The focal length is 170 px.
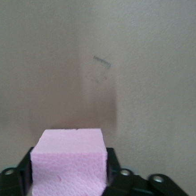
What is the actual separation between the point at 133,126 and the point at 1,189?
0.134 metres

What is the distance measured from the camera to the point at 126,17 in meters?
0.175

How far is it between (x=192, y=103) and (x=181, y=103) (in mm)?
11

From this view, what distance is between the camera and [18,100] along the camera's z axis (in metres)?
0.182

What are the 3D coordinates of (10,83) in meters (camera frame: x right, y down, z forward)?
(-0.095, -0.016, 0.180)

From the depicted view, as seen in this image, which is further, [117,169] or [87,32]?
[87,32]

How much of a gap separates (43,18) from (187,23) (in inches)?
5.69

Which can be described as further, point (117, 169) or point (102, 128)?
point (102, 128)

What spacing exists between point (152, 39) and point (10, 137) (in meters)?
0.184

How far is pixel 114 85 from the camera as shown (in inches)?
7.17

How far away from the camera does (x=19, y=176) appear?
0.110 meters

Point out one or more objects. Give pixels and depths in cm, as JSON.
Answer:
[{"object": "pink block", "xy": [69, 159], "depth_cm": 12.3}]

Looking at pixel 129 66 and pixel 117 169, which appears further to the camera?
pixel 129 66

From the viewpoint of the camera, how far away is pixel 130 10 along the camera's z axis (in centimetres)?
17.4

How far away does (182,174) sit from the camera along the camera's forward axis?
19.2 centimetres

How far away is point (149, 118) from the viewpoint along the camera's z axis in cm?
18.6

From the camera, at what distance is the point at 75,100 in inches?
7.21

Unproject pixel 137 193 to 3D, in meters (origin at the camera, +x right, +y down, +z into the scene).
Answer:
(0.023, 0.055, 0.103)
